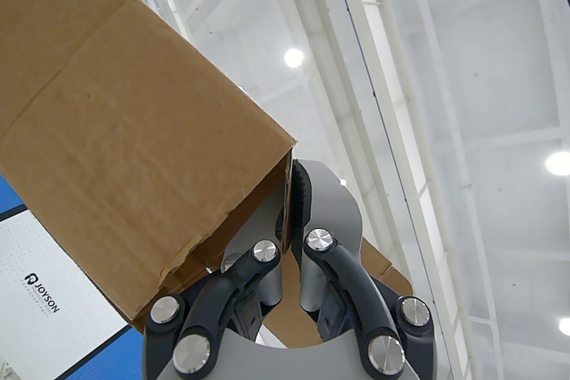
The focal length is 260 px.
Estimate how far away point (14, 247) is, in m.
1.961
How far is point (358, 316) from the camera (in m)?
0.065
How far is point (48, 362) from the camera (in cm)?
206.6
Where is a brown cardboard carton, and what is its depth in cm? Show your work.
Location: (133, 149)
Edges: (25, 203), (181, 37)
Size in pixels = √((181 − 25)² + (203 − 37)²) = 228 px
Real size ≈ 8.1 cm
Distance from the camera = focal length × real size ÷ size in pixels = 260 × 8.1 ÷ 228 = 9.2 cm
